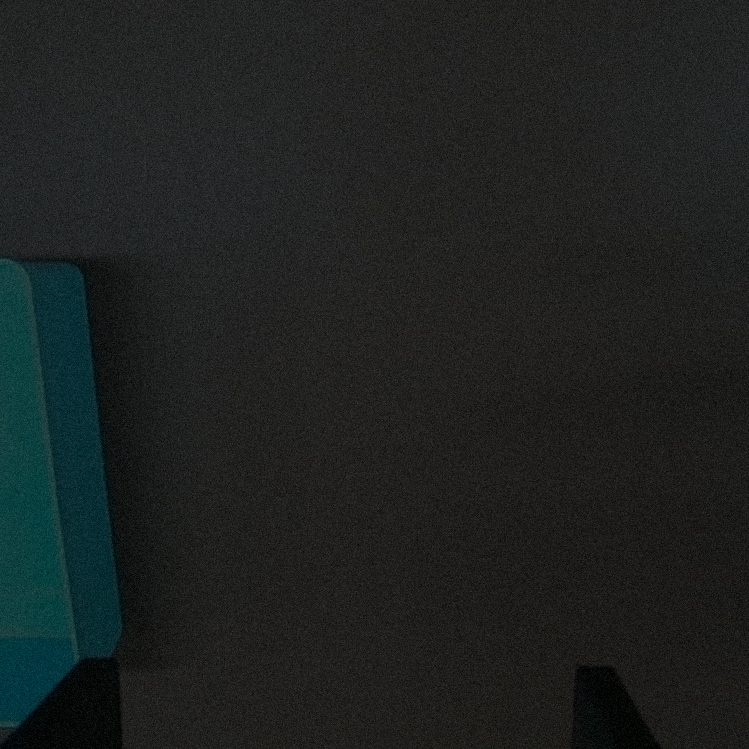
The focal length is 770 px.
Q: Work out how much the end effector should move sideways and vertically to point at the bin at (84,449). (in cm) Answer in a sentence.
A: I'd say 21 centimetres to the left and 1 centimetre up.
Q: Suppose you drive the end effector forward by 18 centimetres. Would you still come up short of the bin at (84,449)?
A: yes
